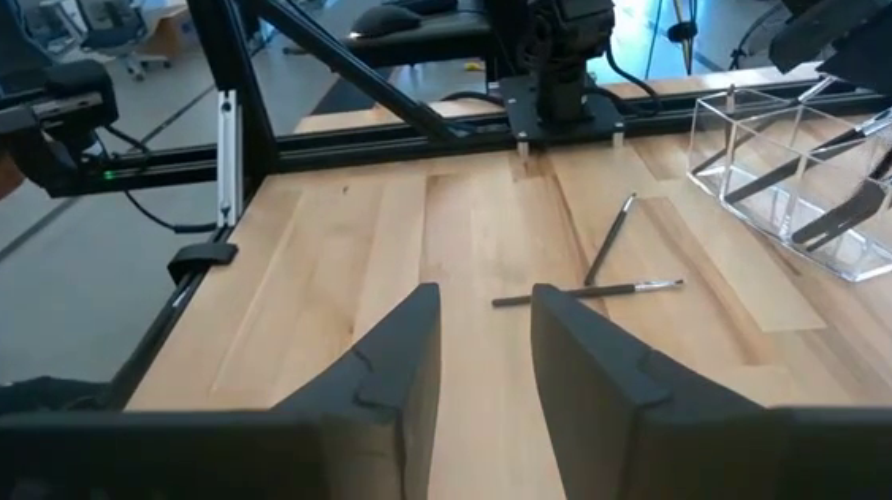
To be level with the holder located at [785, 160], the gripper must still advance 298 mm.
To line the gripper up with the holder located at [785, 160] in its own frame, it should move 262 mm to the right and 43 mm down.
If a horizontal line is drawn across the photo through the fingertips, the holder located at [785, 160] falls above it.
